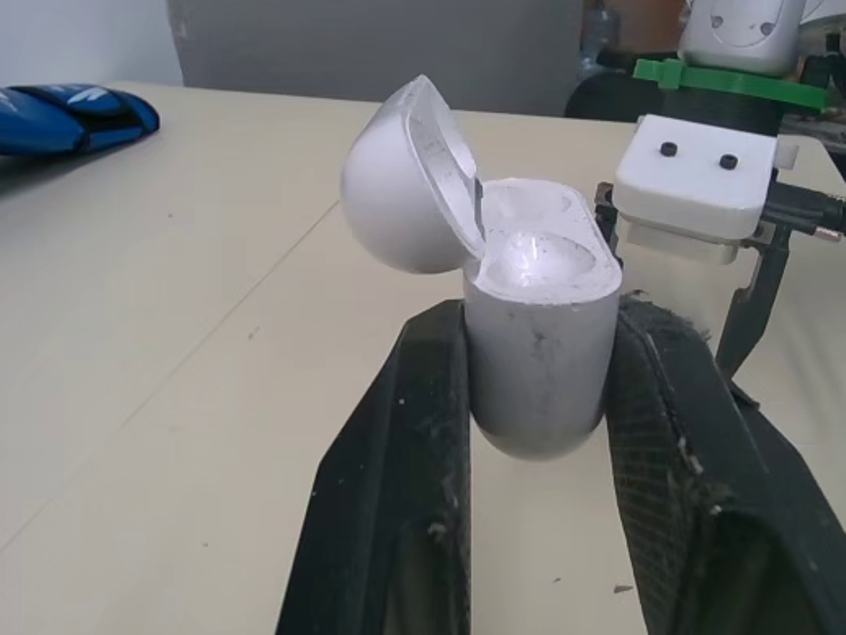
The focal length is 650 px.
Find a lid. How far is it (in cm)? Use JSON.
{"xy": [411, 190], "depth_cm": 7.7}
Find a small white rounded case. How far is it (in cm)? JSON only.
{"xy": [542, 272], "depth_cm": 8.1}
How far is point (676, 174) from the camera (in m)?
0.21
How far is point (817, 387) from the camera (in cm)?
30.2
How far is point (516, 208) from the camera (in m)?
0.09
